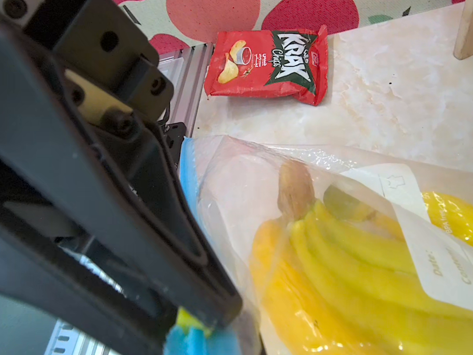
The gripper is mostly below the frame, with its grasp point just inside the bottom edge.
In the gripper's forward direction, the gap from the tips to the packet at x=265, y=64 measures 421 mm.
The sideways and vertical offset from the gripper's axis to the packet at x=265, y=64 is 46 mm right and 6 mm up.
